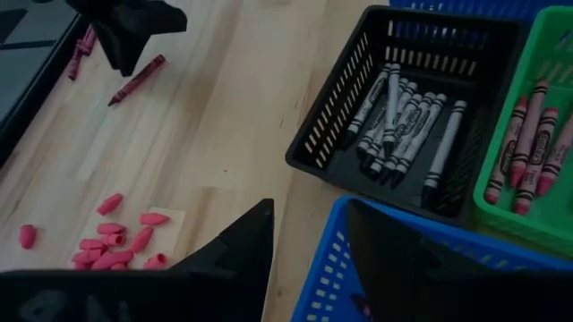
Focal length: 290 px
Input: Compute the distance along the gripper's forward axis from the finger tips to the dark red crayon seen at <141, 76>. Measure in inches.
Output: Approximately 11.1 inches
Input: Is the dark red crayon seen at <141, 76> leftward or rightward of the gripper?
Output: Left
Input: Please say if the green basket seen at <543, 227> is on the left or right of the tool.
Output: Right
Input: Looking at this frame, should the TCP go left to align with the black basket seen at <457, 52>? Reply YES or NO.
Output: NO
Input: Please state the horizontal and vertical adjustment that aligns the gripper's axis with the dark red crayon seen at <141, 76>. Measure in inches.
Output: Left: 7.7 inches, then up: 1.4 inches
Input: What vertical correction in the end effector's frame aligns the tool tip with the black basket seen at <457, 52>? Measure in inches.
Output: Up: 2.4 inches
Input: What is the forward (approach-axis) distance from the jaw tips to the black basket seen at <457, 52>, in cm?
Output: Approximately 14.9 centimeters
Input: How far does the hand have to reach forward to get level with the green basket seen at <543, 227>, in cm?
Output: Approximately 2.2 centimeters
